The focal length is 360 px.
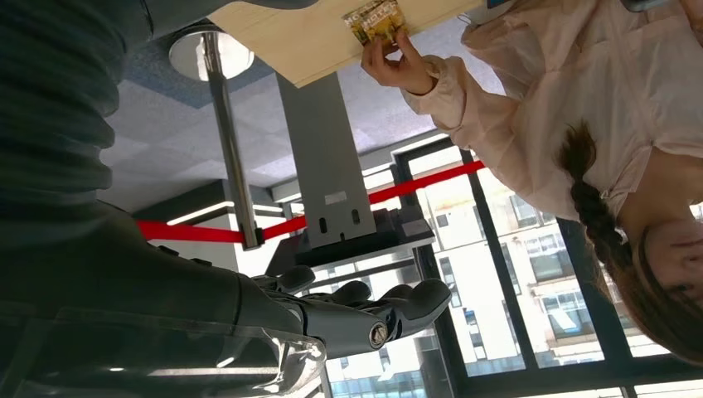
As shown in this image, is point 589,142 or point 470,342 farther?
point 470,342

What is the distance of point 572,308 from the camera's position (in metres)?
2.98

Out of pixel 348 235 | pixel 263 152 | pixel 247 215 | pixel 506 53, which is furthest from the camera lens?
pixel 263 152

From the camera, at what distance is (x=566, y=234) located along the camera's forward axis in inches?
119.80

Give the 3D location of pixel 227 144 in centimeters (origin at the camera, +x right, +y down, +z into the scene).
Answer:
(-50.1, -23.9, 144.3)

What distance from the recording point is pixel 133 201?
318.1 centimetres

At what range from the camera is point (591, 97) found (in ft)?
2.15

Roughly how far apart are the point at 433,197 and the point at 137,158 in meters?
2.52

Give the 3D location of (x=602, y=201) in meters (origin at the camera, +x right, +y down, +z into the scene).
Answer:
(0.455, -0.005, 0.642)

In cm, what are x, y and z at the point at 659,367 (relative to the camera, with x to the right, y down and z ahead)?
(234.1, 124.6, 269.1)

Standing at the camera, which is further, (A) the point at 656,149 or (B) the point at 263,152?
(B) the point at 263,152

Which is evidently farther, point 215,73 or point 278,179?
point 278,179

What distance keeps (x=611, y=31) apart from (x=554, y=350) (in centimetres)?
307.8

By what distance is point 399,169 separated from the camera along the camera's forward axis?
3.52 m

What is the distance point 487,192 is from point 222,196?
241.7cm

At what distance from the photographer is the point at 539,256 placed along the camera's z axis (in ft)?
10.26

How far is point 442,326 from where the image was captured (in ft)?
10.84

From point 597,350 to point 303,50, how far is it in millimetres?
3434

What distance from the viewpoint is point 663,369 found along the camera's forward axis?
2682mm

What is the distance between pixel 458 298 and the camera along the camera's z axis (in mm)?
3308

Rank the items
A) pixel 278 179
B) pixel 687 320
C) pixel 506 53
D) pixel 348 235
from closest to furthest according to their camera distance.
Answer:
1. pixel 687 320
2. pixel 506 53
3. pixel 348 235
4. pixel 278 179

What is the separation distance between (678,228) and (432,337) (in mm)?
3091

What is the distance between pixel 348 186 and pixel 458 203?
256.7 cm
